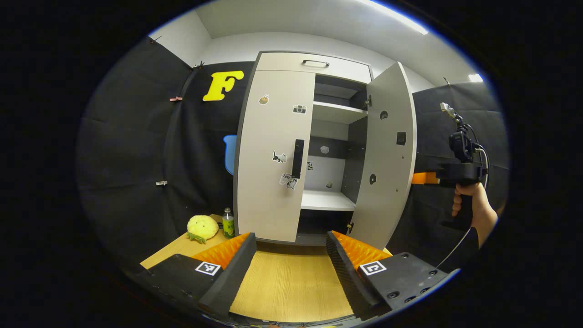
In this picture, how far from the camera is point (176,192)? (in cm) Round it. 86cm
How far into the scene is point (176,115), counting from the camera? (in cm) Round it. 77cm
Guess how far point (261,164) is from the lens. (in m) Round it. 0.52m
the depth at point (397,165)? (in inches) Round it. 12in
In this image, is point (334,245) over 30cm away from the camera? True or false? false
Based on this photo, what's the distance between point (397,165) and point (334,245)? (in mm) 320mm
